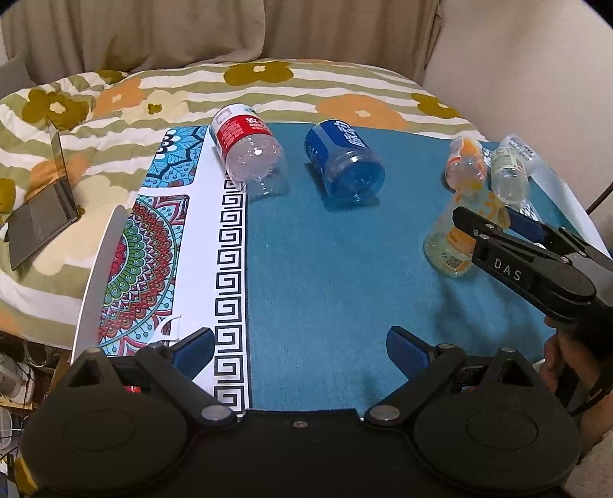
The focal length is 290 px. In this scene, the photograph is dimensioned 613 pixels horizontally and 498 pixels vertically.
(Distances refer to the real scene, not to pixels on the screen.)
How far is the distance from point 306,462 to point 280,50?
5.028ft

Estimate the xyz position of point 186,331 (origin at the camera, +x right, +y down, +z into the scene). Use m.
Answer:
(-0.090, 0.053, 0.210)

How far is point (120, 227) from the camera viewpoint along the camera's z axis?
237mm

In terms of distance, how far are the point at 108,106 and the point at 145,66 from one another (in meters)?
0.47

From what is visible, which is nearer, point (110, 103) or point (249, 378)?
point (249, 378)

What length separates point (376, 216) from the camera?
0.30 metres

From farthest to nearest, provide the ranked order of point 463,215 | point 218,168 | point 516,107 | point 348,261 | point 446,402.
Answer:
point 516,107
point 218,168
point 348,261
point 463,215
point 446,402

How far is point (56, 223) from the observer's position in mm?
465

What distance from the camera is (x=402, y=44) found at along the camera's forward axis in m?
1.11

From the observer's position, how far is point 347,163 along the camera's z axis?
25.6 centimetres

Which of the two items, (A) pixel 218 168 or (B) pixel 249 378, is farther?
(A) pixel 218 168

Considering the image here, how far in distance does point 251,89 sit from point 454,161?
0.79m

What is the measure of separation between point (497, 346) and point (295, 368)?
0.20m

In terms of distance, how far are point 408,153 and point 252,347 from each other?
34.6 cm

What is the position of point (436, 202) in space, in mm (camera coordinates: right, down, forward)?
(170, -79, 325)

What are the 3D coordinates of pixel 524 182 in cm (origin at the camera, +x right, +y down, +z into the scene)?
(32.0, -11.9, 30.4)

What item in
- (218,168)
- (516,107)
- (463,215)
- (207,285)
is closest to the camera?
(463,215)

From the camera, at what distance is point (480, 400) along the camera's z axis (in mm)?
58

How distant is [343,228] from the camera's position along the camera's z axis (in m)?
0.28

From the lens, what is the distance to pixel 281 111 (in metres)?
0.76

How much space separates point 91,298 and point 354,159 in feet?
0.86

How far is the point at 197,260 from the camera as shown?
0.813ft
